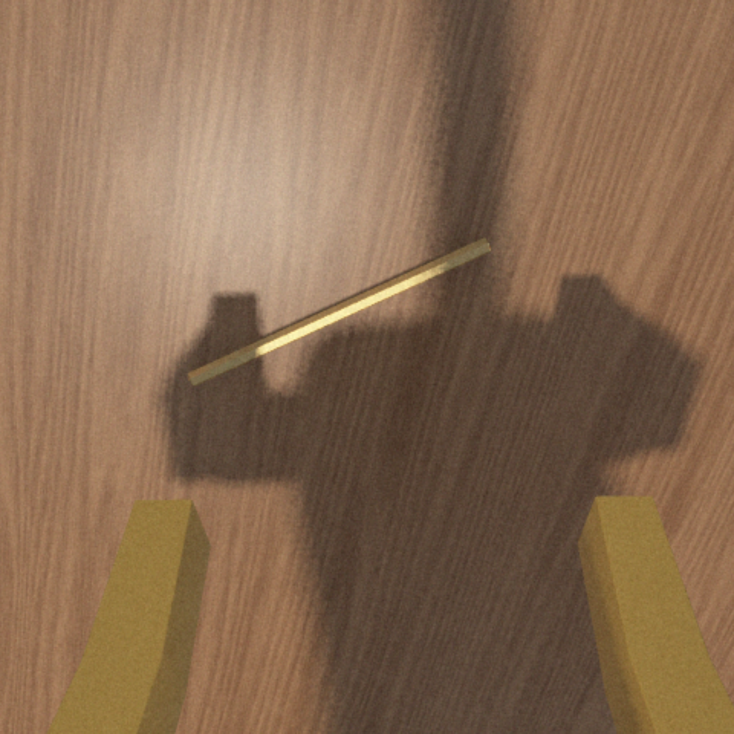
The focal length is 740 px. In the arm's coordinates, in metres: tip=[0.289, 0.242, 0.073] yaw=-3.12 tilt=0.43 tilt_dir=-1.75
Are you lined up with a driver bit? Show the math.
Driver bit: at (340, 311)
Where the gripper would land: (368, 361)
Gap right in the image: about -0.007 m
Gap up in the image: about 0.016 m
Image right, in the arm's axes = (cos(yaw), sin(yaw)) = (cos(-3.12), sin(-3.12)) = (-1.000, -0.022)
Image up, in the arm's axes = (-sin(yaw), cos(yaw)) = (0.022, -1.000)
Move = gap right * image right + gap up * image up = -0.007 * (-1.000, -0.022) + 0.016 * (0.022, -1.000) = (0.007, -0.016) m
New position = tip + move = (0.289, 0.242) + (0.007, -0.016) = (0.296, 0.226) m
Length of the move = sqrt(0.007^2 + (-0.016)^2) = 0.017 m
Lined up (within 0.02 m)? 0.017 < 0.02, so yes
